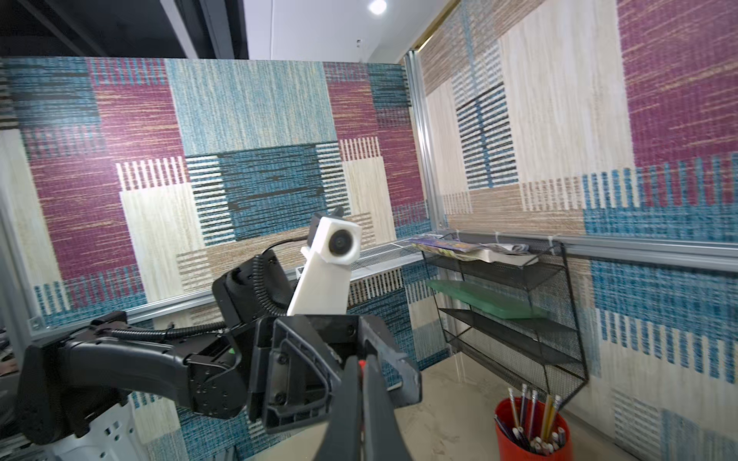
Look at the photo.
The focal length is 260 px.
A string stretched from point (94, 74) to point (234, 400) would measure 72.8cm.
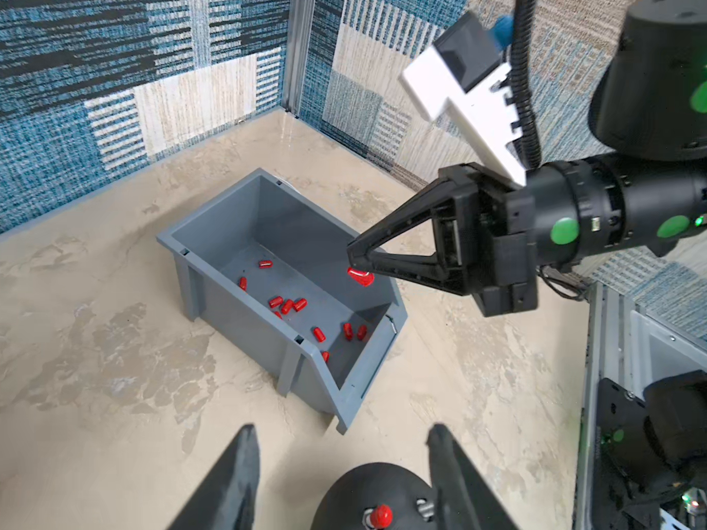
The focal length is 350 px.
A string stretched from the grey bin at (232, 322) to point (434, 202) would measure 25.3cm.
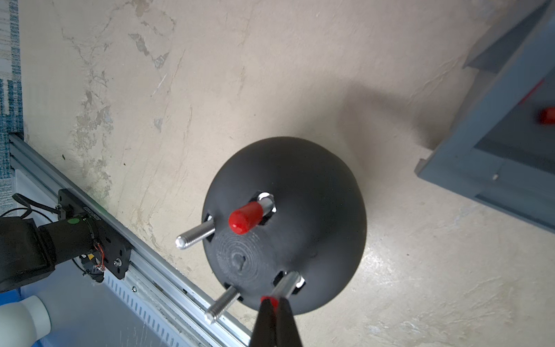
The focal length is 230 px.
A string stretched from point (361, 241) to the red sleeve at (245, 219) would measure 7.8cm.
